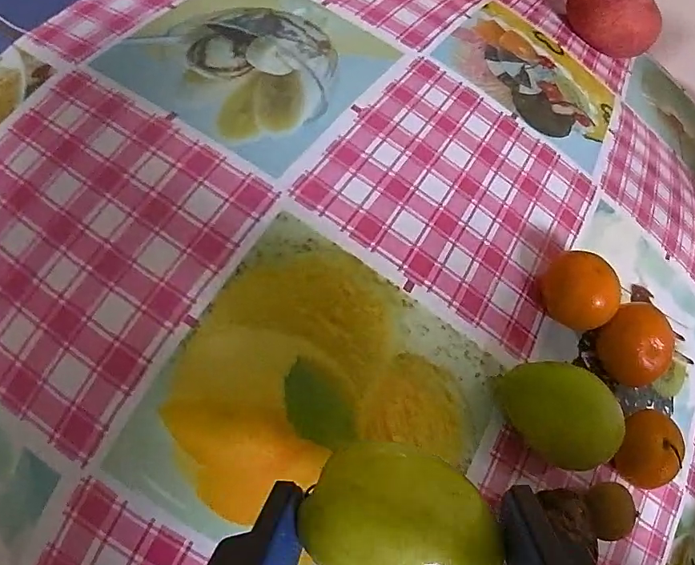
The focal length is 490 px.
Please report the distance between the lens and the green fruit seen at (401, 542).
I'd estimate 0.087 m.
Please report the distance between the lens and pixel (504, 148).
I'd estimate 0.239 m.
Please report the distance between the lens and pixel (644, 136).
I'd estimate 0.297 m.
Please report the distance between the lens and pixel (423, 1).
I'd estimate 0.268 m.
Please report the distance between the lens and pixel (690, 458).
I'd estimate 0.206 m.
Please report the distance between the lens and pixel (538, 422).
I'd estimate 0.161 m.
